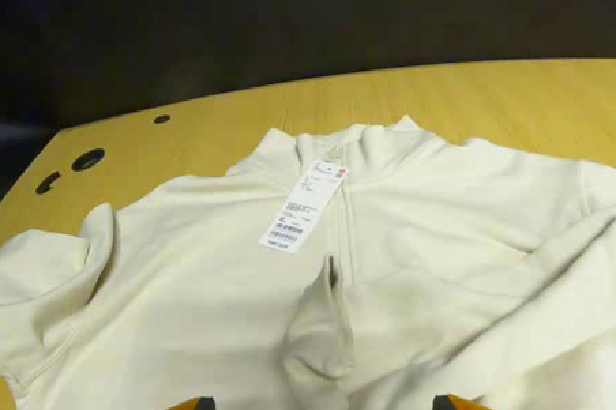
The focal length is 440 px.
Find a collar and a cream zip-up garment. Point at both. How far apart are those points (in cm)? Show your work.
Collar: at (370, 149), depth ≈ 43.7 cm
Cream zip-up garment: at (503, 278), depth ≈ 29.4 cm
Difference across the image ≈ 15.3 cm
Depth difference = 43.7 − 29.4 = 14.3 cm
Total distance = √(difference across the image² + depth difference²) = √(15.3² + 14.3²) = 20.9 cm
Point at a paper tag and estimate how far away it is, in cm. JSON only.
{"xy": [303, 206], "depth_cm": 39.6}
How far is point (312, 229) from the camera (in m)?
0.376
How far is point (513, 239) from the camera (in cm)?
32.3
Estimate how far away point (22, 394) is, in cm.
26.7
